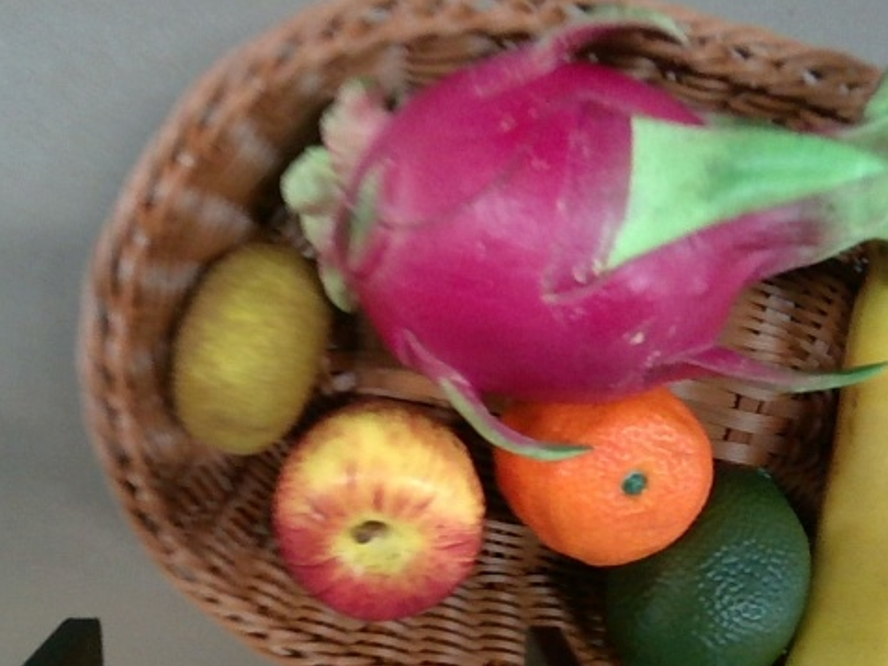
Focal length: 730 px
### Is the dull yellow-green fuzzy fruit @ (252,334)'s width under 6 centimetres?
yes

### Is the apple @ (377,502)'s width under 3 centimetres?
no

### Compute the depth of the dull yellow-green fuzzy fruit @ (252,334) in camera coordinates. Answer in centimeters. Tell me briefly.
Depth: 21.2 centimetres.

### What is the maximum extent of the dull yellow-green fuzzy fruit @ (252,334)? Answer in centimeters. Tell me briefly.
About 6.5 centimetres.

